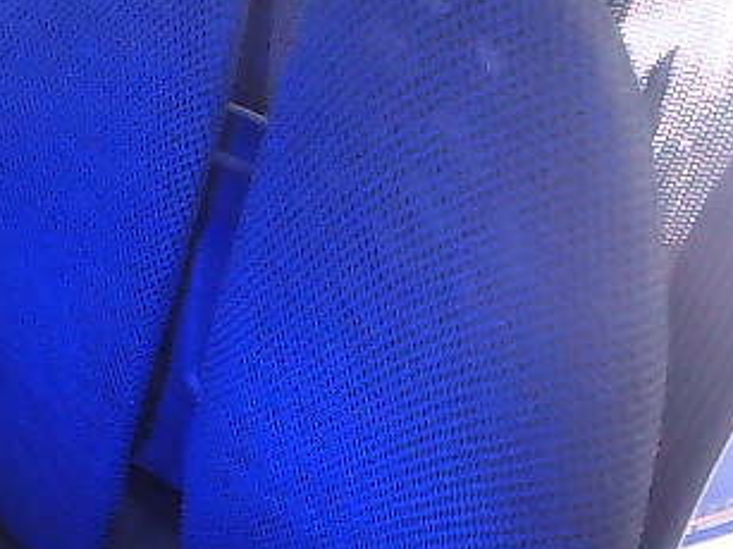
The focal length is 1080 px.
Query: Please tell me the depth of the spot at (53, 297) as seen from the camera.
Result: Roughly 452 millimeters.
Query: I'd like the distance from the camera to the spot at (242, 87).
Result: Roughly 452 millimeters.
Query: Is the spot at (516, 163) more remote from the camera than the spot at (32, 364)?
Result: Nope
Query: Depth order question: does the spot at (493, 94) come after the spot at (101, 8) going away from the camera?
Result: Nope
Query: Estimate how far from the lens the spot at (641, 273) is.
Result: 278 millimeters.
